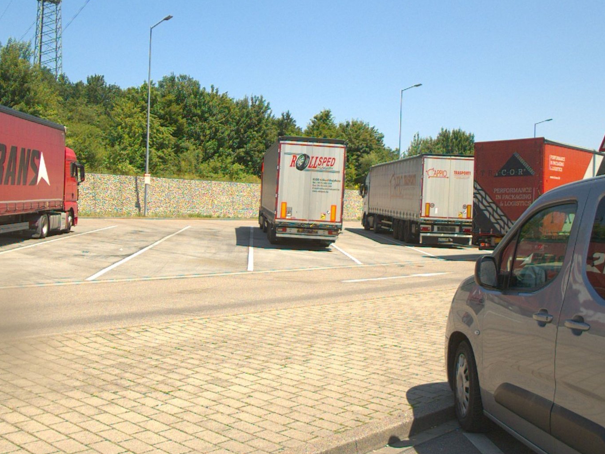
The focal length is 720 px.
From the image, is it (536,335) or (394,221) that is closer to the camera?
(536,335)

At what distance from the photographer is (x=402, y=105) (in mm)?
69547

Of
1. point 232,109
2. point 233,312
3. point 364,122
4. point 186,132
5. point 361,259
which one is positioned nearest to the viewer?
point 233,312

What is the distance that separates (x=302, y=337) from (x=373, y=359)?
4.16ft

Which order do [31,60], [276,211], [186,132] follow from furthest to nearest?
[186,132]
[31,60]
[276,211]

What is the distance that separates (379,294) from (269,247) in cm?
1398

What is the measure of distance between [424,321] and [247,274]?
27.7 feet

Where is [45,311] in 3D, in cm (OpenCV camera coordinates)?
(-374, 117, 1030)

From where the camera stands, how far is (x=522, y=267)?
15.2 feet

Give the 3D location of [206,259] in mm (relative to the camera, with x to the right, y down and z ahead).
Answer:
(-2893, 912, 21387)

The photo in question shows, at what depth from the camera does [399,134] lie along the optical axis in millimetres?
69512

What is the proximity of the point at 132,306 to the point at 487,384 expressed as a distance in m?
7.21

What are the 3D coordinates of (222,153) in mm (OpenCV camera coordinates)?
(-6415, -5605, 57075)

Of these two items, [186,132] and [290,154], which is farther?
[186,132]

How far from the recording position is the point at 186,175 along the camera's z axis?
53.1 meters

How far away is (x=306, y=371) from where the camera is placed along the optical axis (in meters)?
6.47

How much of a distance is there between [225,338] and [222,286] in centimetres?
676

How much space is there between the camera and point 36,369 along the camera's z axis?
6055 millimetres

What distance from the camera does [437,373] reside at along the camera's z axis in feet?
21.9

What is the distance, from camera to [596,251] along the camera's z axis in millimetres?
3691

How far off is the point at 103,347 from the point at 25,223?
1761 centimetres

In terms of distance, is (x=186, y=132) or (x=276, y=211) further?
(x=186, y=132)

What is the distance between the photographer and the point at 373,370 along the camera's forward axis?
6647 millimetres
